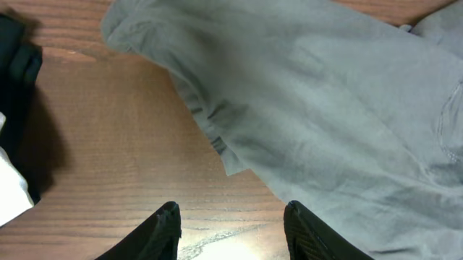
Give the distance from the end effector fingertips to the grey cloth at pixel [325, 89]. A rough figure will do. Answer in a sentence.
The distance from the fingertips to the grey cloth at pixel [325, 89] is 21 cm.

